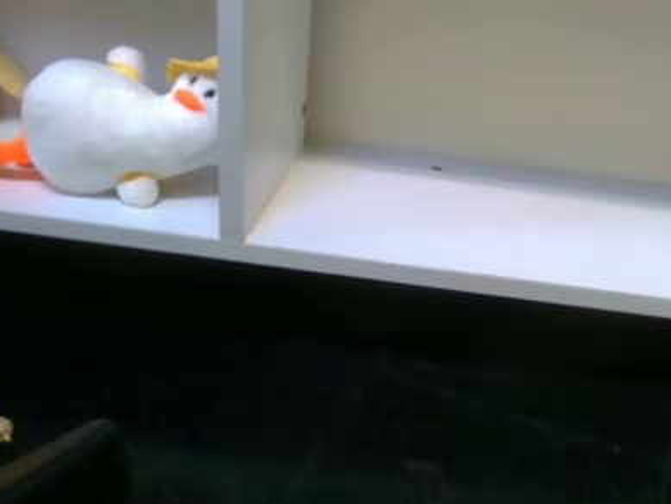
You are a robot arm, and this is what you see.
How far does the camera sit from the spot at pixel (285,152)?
Looks like 39.7 cm.
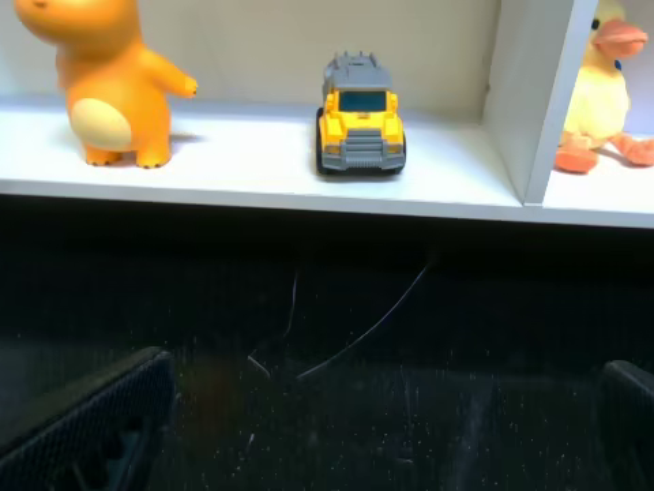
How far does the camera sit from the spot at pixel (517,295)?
Looks like 33.9 cm.
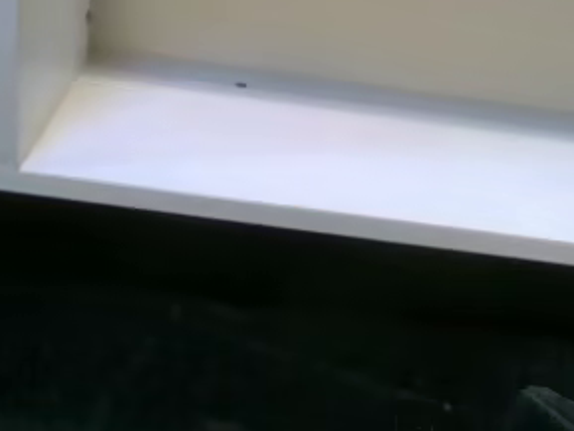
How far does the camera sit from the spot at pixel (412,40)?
Looks like 48.8 cm.
